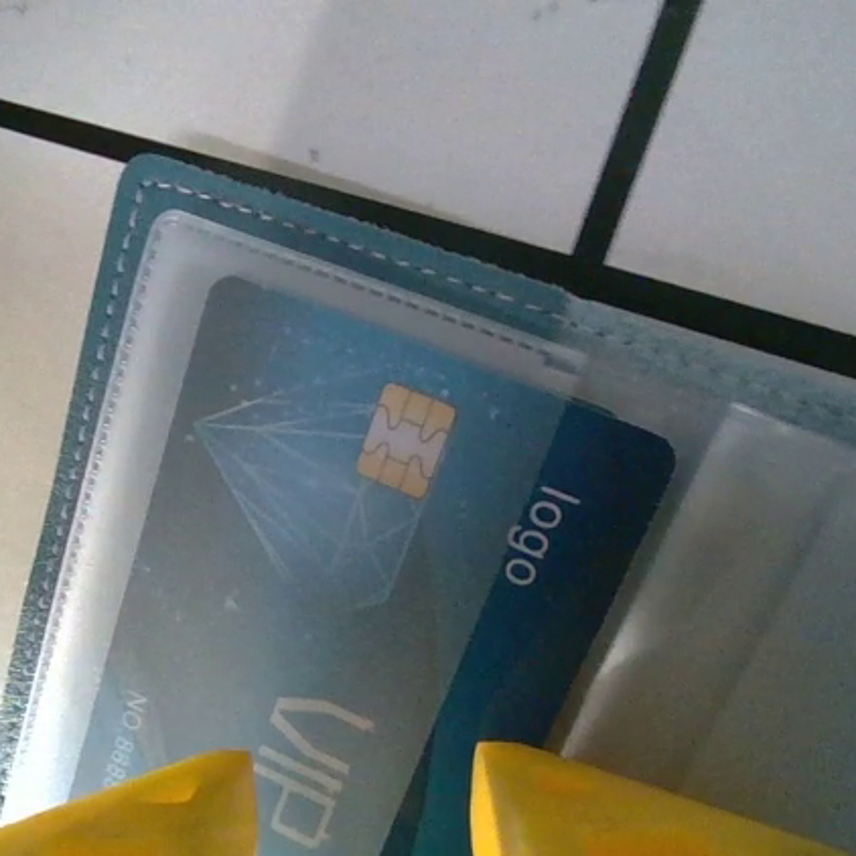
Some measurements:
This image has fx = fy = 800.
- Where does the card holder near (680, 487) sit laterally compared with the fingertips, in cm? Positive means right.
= +3.1
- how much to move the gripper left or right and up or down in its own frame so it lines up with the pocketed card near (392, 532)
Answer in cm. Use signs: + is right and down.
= (+0.3, -2.8)
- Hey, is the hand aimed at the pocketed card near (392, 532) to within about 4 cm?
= Yep
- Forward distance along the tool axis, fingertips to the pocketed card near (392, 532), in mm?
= 11
